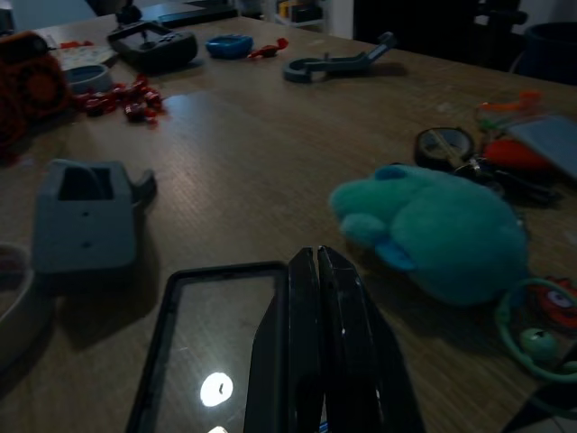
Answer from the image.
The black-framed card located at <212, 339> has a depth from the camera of 6.8 in.
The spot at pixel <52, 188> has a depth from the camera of 7.7 in.
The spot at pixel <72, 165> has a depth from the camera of 8.8 in.
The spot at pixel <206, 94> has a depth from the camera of 16.7 in.
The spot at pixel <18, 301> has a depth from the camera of 6.7 in.
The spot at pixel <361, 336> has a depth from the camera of 2.8 in.
